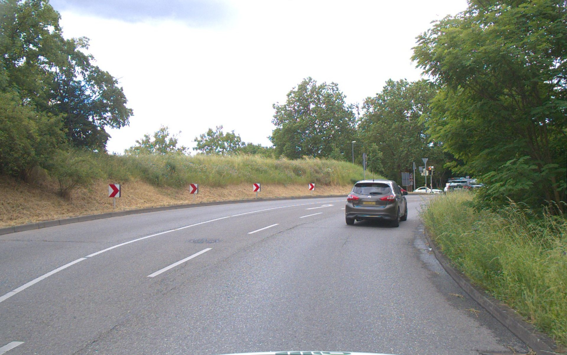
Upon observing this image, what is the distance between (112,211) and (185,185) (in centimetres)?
1137

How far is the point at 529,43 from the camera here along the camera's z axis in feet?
24.9

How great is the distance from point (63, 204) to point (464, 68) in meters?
15.2

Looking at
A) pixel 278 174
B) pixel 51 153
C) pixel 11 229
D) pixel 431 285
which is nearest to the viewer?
pixel 431 285

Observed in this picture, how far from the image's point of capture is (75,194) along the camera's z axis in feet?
63.9

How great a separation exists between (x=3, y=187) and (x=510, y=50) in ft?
52.7

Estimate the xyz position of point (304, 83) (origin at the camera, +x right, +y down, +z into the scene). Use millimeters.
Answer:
(2565, -13565, 74658)

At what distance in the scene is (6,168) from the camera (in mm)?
16022

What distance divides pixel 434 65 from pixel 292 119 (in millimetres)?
63285

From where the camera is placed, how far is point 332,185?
146 ft

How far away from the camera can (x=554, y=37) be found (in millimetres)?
7387

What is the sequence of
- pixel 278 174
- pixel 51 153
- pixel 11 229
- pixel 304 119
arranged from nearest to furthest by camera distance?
pixel 11 229 → pixel 51 153 → pixel 278 174 → pixel 304 119

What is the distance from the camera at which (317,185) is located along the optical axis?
42323mm

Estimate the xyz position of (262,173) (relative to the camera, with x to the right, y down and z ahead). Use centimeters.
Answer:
(-207, -12, 3826)

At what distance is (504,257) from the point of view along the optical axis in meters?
5.92

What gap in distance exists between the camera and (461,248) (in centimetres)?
708

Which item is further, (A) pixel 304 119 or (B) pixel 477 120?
(A) pixel 304 119

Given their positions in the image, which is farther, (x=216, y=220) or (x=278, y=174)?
(x=278, y=174)

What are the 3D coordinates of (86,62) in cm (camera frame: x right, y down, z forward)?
(-1072, -566, 2536)

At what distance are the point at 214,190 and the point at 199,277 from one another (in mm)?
23751

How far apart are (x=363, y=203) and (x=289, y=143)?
53686 millimetres

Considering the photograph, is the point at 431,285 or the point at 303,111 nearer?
the point at 431,285

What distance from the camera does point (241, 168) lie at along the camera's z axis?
121 feet
